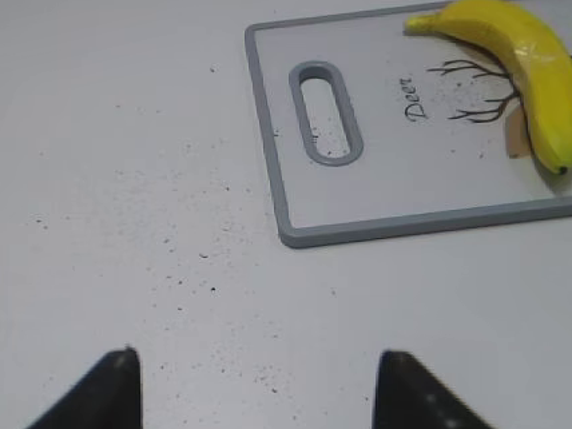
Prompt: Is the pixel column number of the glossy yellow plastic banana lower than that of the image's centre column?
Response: no

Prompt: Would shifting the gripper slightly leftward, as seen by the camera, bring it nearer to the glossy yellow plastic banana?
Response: no

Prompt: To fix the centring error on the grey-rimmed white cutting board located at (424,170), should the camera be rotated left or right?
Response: right

